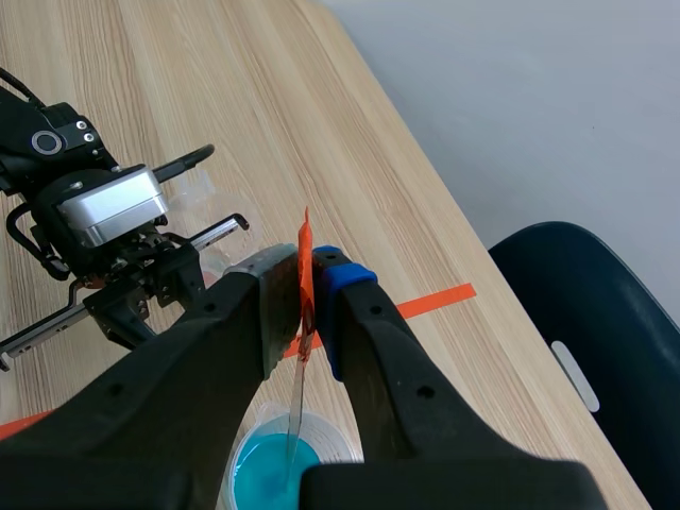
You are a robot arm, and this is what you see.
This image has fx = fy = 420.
Which is farther out, the spot at (268, 52) or the spot at (387, 353)?
Answer:
The spot at (268, 52).
In this picture, how far from the camera is the spot at (264, 86), in centimetres? A rough figure will do.
Answer:
64 centimeters.
Estimate how far the spot at (387, 353) lies from the spot at (40, 294) in the physical scene. Use centimetres. A rough figure will do.
Answer:
42 centimeters.
